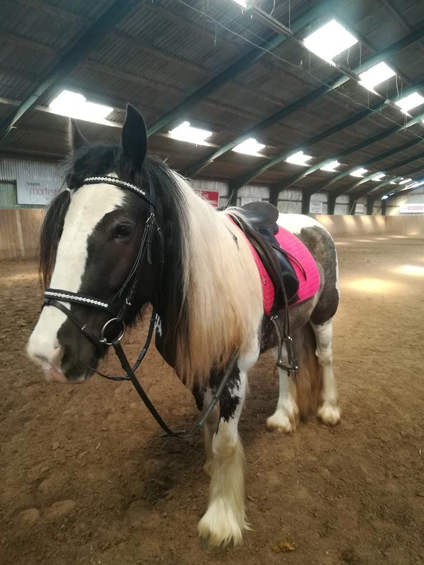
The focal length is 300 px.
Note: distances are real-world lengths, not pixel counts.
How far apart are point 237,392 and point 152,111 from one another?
939 centimetres

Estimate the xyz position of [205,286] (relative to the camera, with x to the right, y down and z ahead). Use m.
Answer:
(-0.03, 0.02, 1.26)

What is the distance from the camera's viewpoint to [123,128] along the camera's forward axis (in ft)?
3.47

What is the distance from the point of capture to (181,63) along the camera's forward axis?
6.90 meters

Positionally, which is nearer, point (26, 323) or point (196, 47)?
point (26, 323)

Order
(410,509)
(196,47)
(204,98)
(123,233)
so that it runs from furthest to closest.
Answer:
(204,98) → (196,47) → (410,509) → (123,233)

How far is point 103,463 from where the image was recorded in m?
1.95

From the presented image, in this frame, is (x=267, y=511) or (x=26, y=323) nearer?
(x=267, y=511)

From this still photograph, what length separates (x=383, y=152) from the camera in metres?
17.4

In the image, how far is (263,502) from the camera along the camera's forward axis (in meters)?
1.69

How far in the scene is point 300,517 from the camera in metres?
1.58

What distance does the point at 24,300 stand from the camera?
16.6 ft

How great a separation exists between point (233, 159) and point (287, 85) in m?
5.19

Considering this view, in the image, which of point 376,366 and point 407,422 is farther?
point 376,366

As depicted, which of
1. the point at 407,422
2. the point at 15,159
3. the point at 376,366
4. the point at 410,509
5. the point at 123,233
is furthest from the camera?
the point at 15,159

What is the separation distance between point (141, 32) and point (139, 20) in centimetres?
29

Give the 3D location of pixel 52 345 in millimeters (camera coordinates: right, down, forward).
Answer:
(-479, 190, 916)

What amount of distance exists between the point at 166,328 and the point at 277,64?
8.58 m

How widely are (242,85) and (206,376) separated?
354 inches

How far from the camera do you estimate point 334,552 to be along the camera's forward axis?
55.5 inches

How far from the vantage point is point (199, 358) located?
132 centimetres

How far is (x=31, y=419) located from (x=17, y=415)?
0.14 meters

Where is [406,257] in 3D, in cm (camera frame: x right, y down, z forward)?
(722, -93, 1130)
